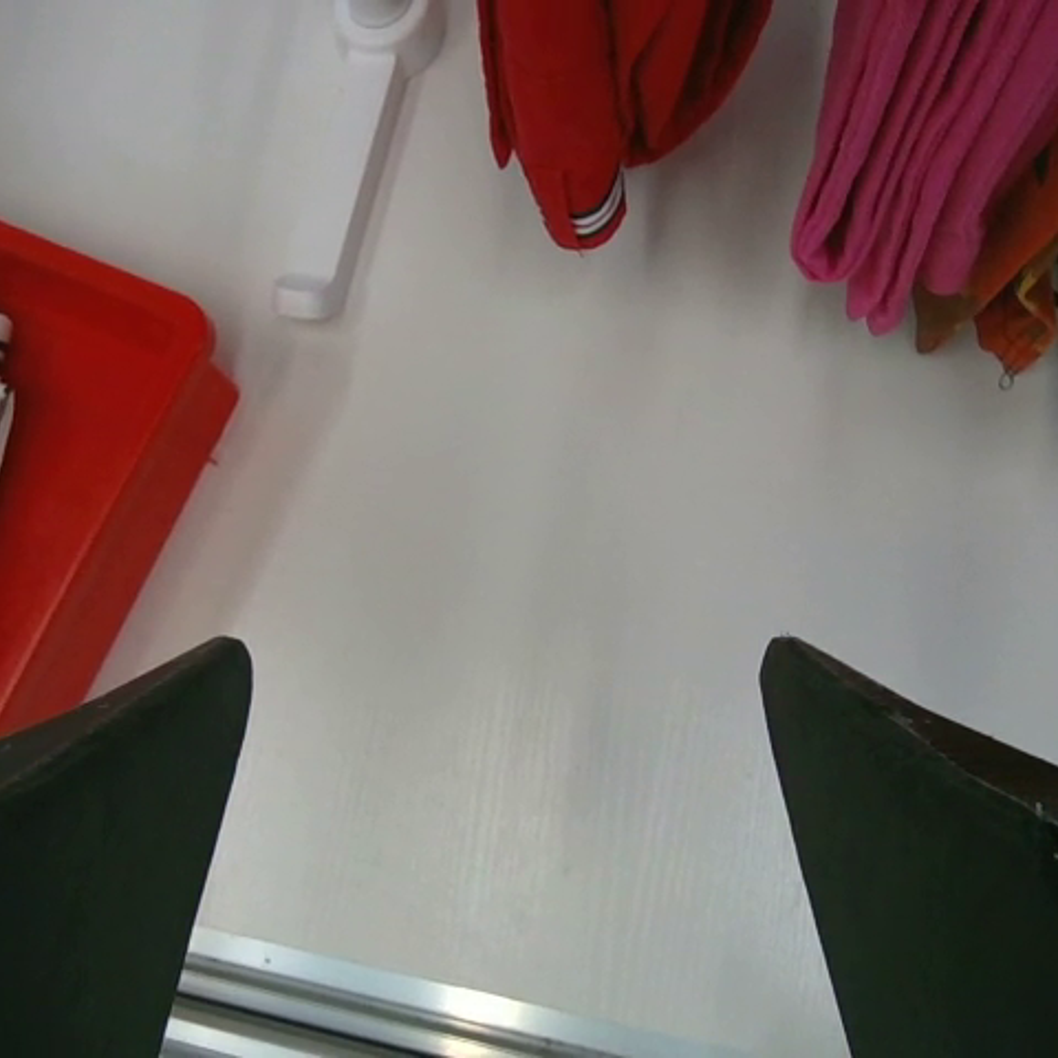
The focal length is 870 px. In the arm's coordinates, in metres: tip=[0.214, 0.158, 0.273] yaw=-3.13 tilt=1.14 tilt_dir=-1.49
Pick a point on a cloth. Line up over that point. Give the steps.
Cloth: at (600, 87)
Going straight down, the gripper lands at: (594, 727)
Offset right in the picture ≈ 0.015 m
Offset up in the picture ≈ 0.208 m
Picture right, in the arm's axes = (cos(yaw), sin(yaw)) = (cos(-3.13), sin(-3.13)) = (-1.000, -0.012)
Picture up, in the arm's axes = (-sin(yaw), cos(yaw)) = (0.012, -1.000)
Move = offset right × picture right + offset up × picture up = 0.015 × (-1.000, -0.012) + 0.208 × (0.012, -1.000) = (-0.013, -0.208) m
New position = tip + move = (0.214, 0.158) + (-0.013, -0.208) = (0.201, -0.050) m
Distance to move = √((-0.013)² + (-0.208)²) = 0.208 m
Lined up before moving (within 0.02 m)? 0.208 ≥ 0.02, so no
